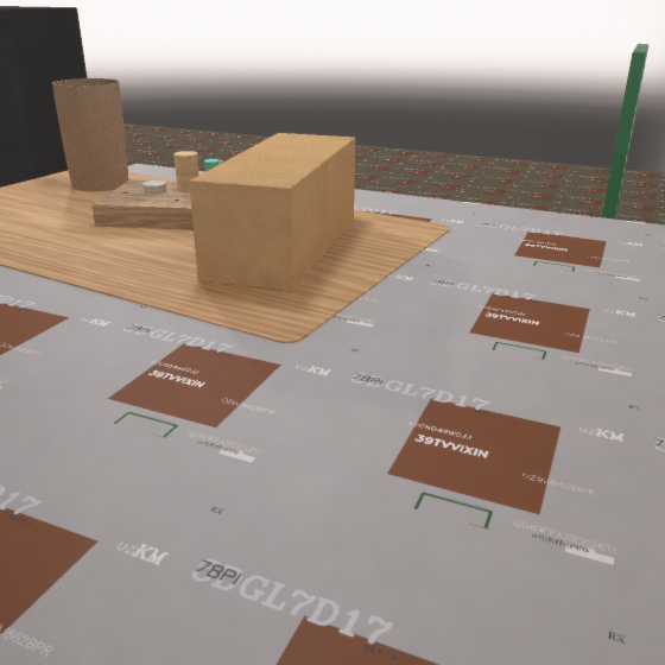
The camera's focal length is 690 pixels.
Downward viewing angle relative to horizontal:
26°
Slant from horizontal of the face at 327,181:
90°
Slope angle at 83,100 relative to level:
90°
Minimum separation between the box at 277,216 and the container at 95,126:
257 millimeters
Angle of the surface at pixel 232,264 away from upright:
0°
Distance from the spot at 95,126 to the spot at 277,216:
442 millimeters
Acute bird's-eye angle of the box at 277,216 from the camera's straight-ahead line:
15°
